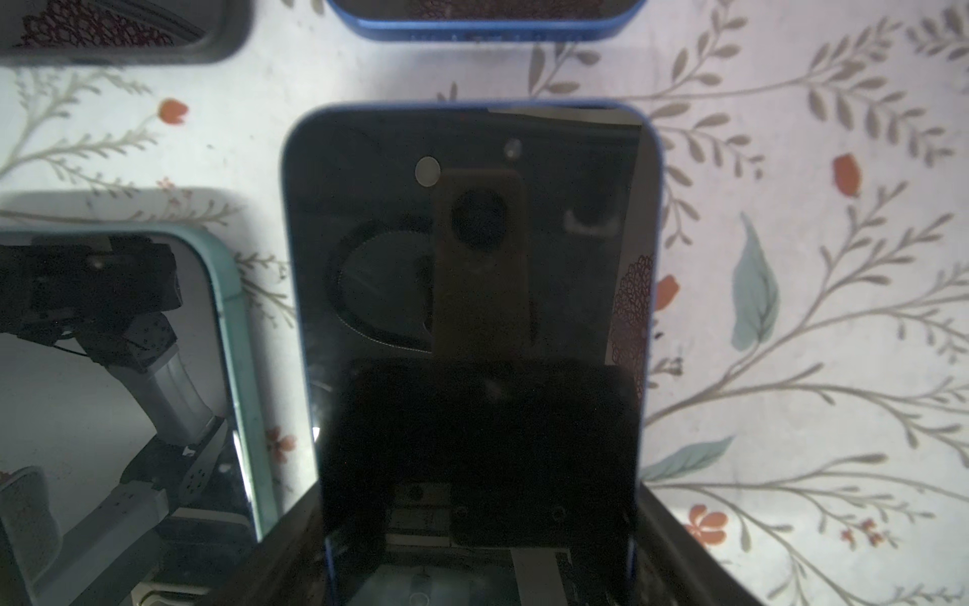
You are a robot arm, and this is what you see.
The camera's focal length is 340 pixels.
**Question:** Relative to the gripper's current aim, how far over and up or down is the teal-edged phone seen at (x=226, y=334)? (Unit: centimetres)
**Answer:** 5.9 cm to the left, then 4.4 cm up

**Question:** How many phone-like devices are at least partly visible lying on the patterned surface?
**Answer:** Four

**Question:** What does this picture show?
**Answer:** It shows several phone-like devices with dark, glossy screens lying on a pale surface with a leaf and flower pattern.

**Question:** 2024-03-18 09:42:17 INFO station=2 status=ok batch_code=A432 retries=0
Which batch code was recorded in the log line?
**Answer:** A432

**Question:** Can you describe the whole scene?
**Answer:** Glossy, dark-screened devices that look like phones lie on a pale surface printed with branches, leaves and small reddish flowers. One with a blue edge is near the middle, one with a teal edge is at the left, and two others are cut off by the top of the frame. Their screens reflect the surroundings, including what looks like robotic equipment.

**Question:** Give the along-axis distance from the fingertip plane to the teal-edged phone seen at (x=226, y=334). (Unit: centimetres)
**Answer:** approximately 0.6 cm

